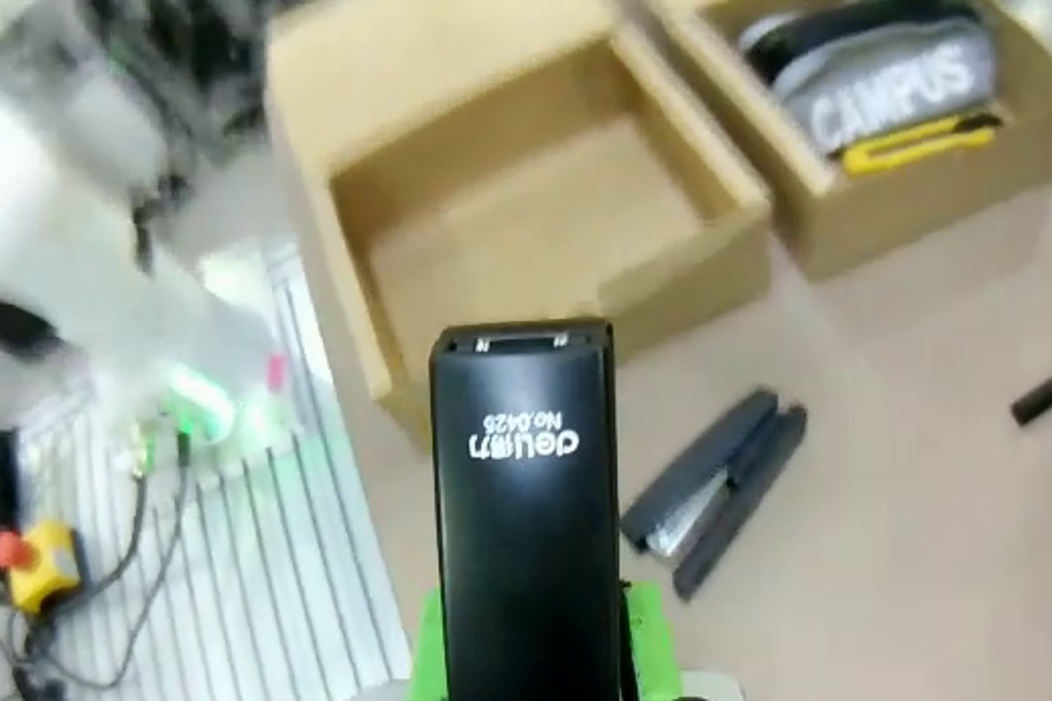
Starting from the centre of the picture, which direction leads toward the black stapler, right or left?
Right

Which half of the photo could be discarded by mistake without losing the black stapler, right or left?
Left

